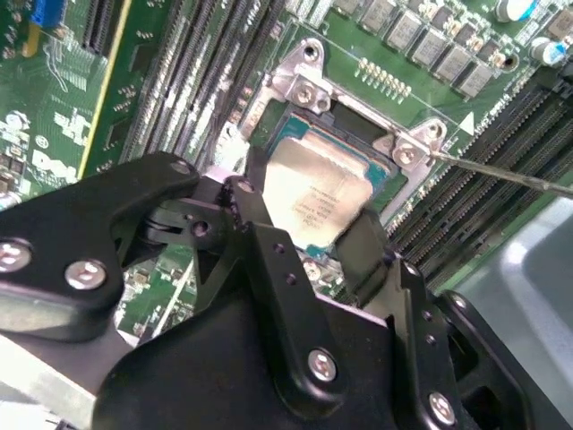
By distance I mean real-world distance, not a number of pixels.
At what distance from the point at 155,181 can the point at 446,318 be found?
0.096 meters

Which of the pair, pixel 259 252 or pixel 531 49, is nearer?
pixel 259 252

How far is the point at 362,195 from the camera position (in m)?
0.146

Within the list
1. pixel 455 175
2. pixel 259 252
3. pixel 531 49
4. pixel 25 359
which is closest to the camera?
pixel 25 359

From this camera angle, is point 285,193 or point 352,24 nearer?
point 352,24

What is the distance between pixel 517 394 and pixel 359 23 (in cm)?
11.9

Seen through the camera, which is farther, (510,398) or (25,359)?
(510,398)

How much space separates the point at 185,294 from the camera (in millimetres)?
194

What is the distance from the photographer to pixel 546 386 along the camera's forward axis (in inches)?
4.76

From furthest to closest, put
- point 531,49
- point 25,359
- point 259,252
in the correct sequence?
point 531,49
point 259,252
point 25,359

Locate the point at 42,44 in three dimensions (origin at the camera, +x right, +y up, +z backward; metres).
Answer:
(-0.091, 0.063, -0.131)

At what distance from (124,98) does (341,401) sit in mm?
114

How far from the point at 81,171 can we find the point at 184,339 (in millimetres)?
85

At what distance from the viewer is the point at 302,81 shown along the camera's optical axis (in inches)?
5.04

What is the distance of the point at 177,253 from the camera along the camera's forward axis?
180 millimetres

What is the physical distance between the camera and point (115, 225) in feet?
0.254

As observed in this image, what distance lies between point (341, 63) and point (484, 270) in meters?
0.117

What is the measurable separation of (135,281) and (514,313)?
0.598 feet

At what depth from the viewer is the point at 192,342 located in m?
0.064

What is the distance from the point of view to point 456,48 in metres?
0.116

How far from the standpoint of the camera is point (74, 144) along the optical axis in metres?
0.152

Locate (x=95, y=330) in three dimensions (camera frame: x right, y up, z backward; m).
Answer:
(-0.033, -0.020, -0.061)

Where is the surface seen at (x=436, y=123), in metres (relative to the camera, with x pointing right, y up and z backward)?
(0.058, 0.034, -0.135)
